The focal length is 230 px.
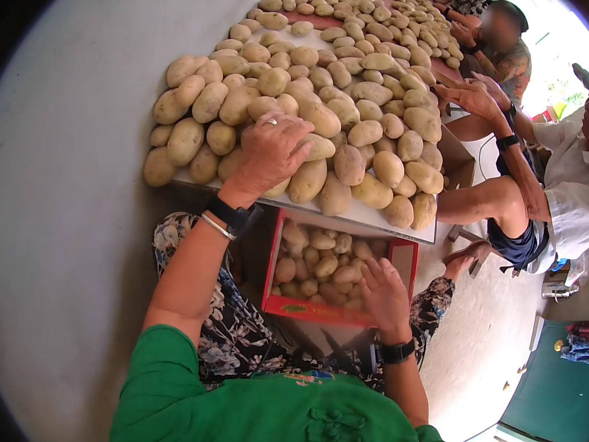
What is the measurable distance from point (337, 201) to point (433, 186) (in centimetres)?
19.1

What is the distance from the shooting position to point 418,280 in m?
0.822

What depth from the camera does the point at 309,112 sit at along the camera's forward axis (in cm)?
32.4

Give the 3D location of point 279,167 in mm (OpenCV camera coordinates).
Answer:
(-19, -67, 277)

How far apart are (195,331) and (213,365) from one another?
98 millimetres

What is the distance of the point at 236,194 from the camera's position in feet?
0.919

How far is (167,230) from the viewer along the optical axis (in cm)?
28.9

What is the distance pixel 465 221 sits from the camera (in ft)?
1.602

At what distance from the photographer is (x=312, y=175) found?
35.5 centimetres

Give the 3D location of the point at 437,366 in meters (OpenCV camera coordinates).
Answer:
(0.639, 0.645, 0.709)

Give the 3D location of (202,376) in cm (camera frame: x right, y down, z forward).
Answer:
(-16.9, 27.1, 30.9)

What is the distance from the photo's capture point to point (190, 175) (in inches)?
14.26

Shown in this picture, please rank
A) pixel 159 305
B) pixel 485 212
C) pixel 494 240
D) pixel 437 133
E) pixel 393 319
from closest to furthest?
1. pixel 159 305
2. pixel 393 319
3. pixel 437 133
4. pixel 485 212
5. pixel 494 240

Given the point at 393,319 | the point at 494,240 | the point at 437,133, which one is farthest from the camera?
the point at 494,240

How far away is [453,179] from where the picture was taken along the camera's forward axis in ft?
2.487

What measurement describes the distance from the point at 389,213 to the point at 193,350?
0.369m

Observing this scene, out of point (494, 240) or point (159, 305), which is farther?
point (494, 240)

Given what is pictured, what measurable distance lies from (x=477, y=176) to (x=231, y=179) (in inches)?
34.10

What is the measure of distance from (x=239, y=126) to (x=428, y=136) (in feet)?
1.172

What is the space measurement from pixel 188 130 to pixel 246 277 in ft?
1.687

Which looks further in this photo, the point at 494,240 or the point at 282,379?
the point at 494,240

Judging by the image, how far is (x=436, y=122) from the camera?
1.203 ft
